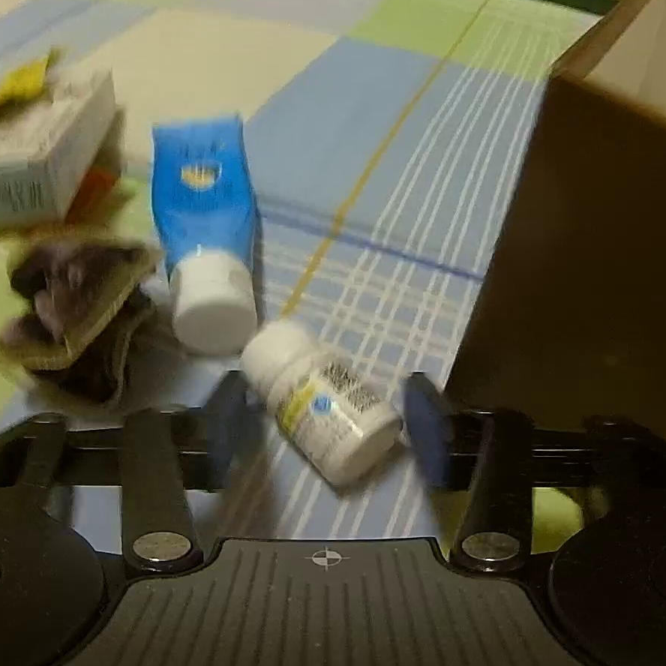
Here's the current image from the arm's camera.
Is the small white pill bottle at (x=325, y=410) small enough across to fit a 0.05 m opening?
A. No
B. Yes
B
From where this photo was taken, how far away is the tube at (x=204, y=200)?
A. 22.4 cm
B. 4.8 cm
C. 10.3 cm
A
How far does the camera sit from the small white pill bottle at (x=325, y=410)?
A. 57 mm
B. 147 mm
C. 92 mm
B
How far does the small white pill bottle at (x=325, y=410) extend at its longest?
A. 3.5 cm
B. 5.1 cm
B
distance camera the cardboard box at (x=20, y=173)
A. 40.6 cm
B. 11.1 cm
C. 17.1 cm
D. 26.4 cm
C
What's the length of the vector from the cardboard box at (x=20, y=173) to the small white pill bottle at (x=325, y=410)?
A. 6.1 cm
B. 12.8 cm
B
